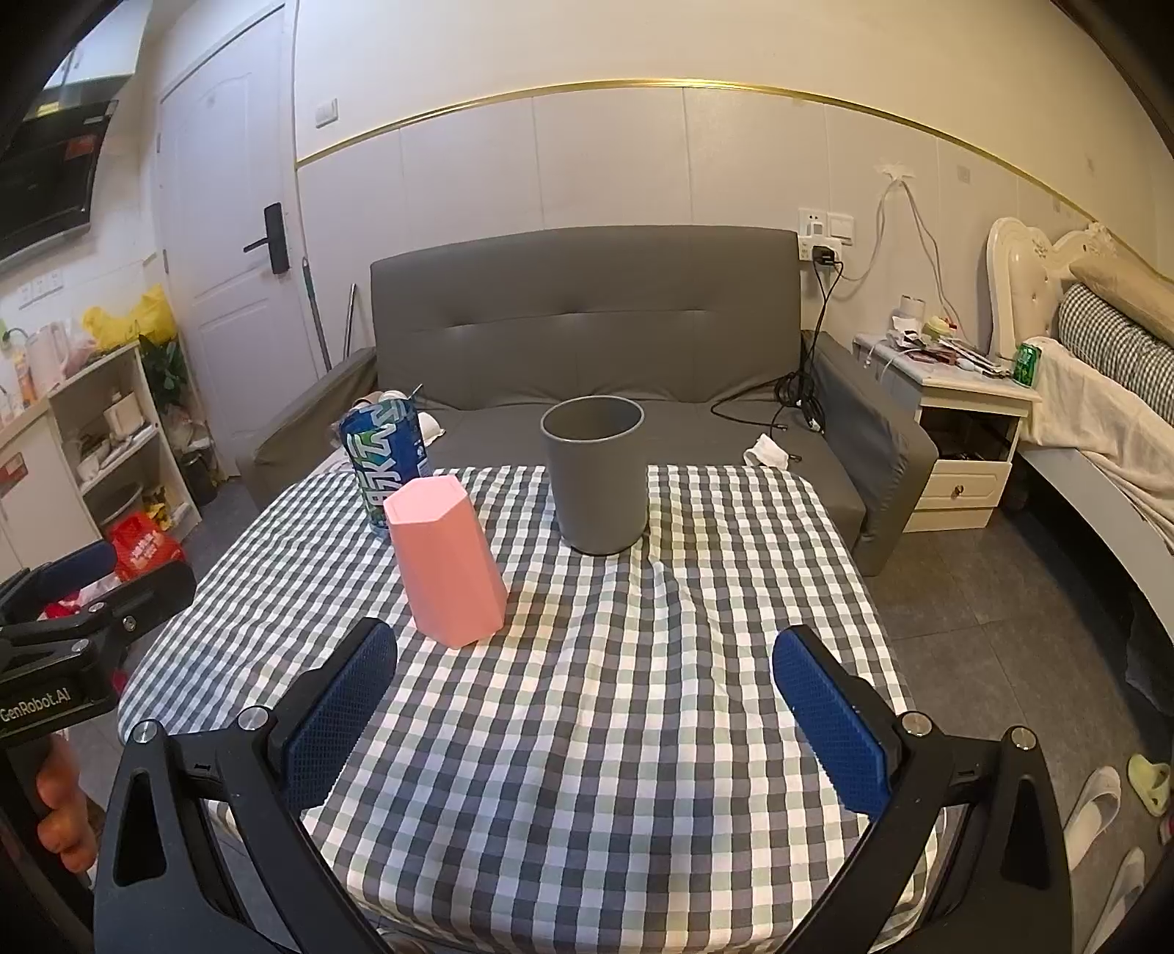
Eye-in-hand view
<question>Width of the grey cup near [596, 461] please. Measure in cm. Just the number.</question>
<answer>6.7</answer>
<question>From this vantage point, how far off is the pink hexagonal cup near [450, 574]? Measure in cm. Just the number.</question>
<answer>24.6</answer>
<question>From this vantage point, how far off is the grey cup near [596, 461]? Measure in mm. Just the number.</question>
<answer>286</answer>
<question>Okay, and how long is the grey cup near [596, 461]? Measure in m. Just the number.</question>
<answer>0.118</answer>
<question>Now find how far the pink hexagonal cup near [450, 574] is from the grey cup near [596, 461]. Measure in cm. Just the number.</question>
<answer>11.4</answer>
